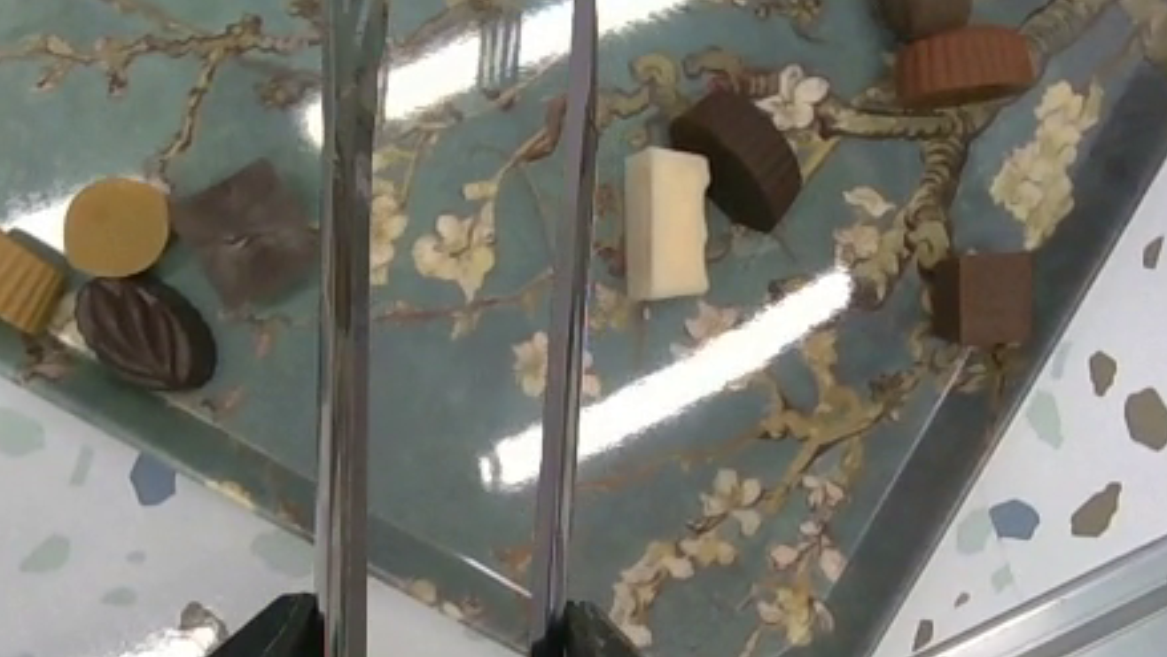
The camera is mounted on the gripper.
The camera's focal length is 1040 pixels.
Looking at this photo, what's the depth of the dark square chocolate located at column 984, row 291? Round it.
26 centimeters.
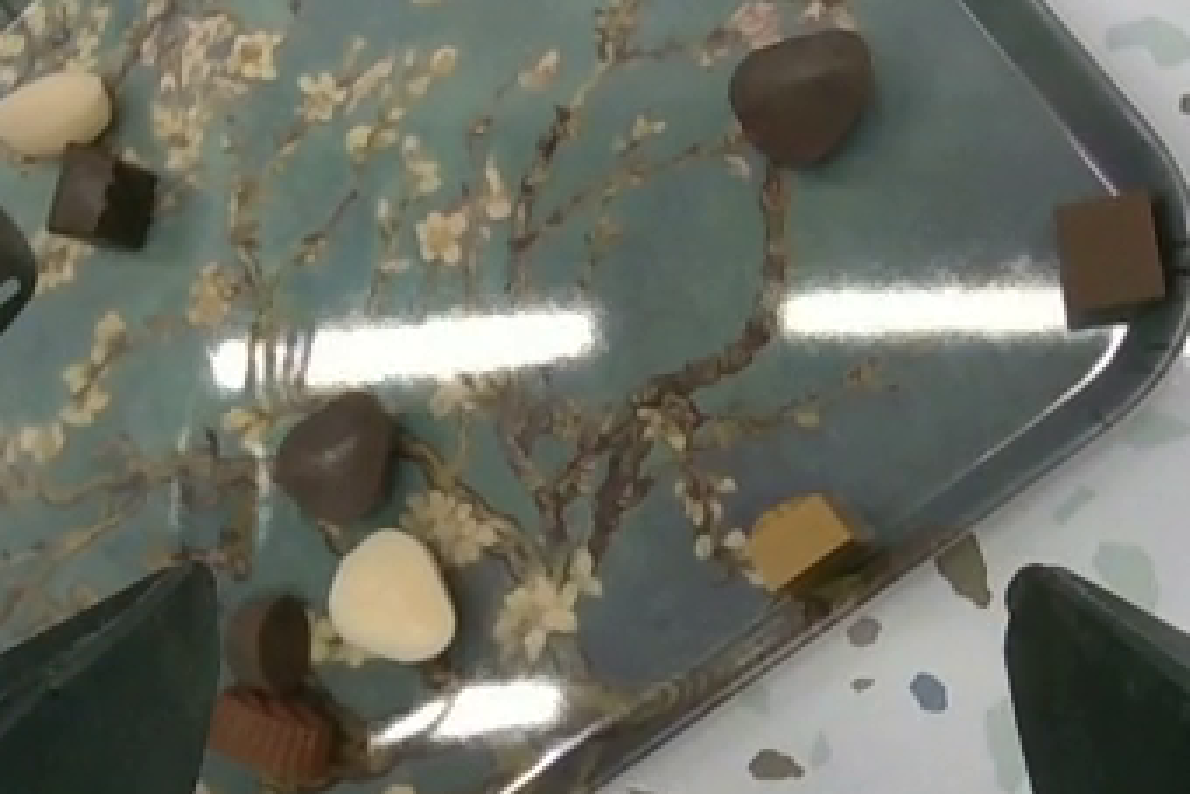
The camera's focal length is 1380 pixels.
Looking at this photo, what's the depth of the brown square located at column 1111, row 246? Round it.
30 centimeters.
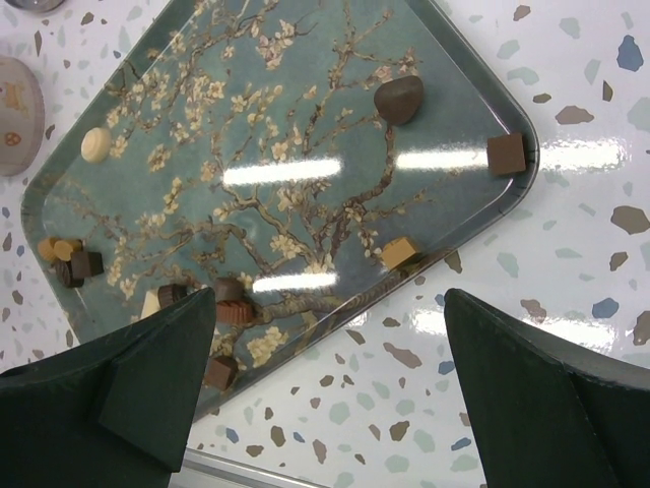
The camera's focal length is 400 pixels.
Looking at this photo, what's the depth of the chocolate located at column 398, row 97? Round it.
26 centimeters.
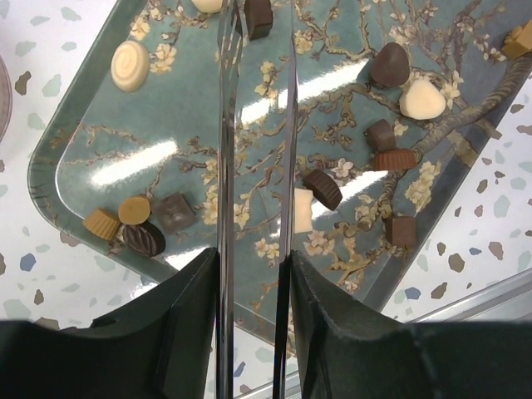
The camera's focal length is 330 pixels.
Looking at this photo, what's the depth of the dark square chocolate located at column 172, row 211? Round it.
25 centimeters.
